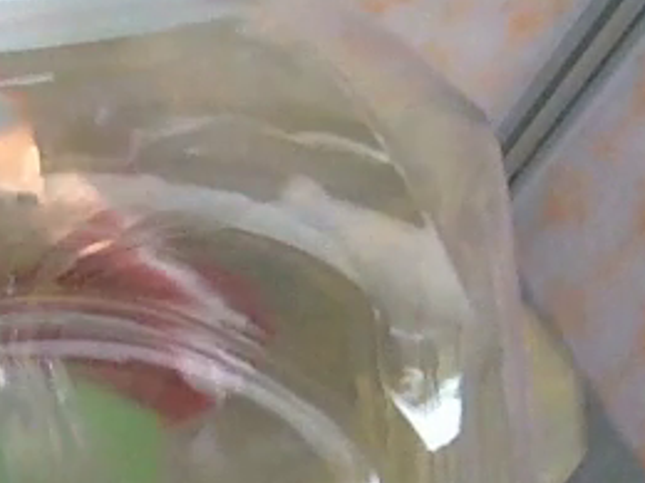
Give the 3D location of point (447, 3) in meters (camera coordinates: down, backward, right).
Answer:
(-0.167, -0.714, 0.086)

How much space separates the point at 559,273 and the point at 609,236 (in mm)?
59

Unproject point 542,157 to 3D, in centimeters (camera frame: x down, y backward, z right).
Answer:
(-6.9, -85.4, 18.1)

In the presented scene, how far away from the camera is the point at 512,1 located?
0.740m

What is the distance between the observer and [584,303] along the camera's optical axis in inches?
32.70

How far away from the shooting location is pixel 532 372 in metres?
0.733

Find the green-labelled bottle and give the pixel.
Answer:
[147, 439]

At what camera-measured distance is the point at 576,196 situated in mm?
835

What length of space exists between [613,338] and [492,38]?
25.5cm

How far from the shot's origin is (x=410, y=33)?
0.720 m

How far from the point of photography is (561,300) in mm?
850

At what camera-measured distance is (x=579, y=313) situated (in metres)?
0.836

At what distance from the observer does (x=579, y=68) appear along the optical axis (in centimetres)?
79.4
